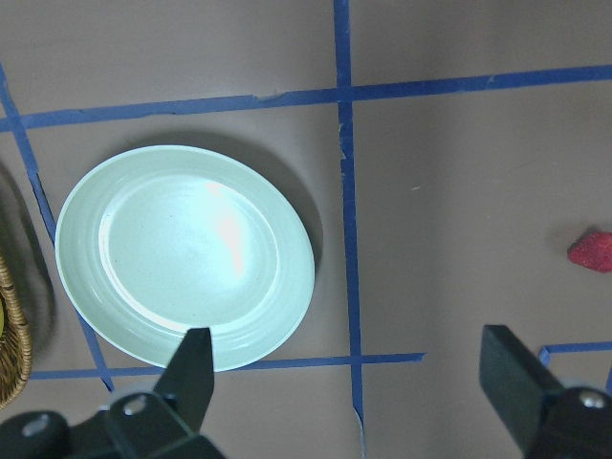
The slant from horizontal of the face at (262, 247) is 7°.
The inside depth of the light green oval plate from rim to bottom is 0.019 m.
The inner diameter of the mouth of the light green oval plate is 0.187 m.
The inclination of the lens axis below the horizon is 65°.
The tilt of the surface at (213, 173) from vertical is 63°.
